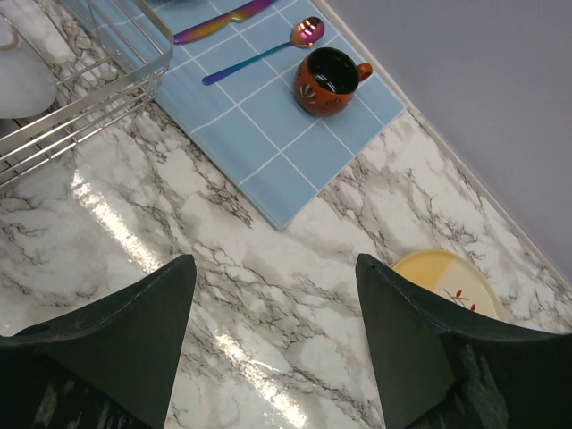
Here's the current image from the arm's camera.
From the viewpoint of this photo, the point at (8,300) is 315 mm away.
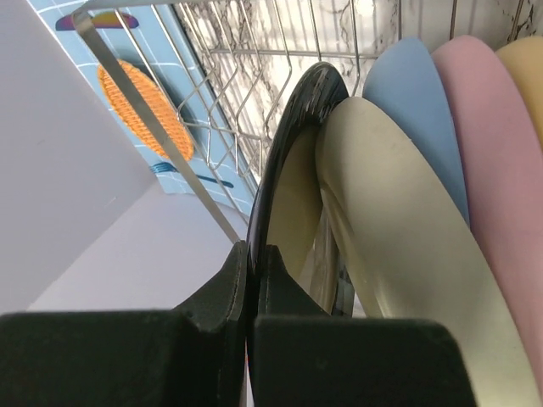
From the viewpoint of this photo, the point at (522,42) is 138 mm away.
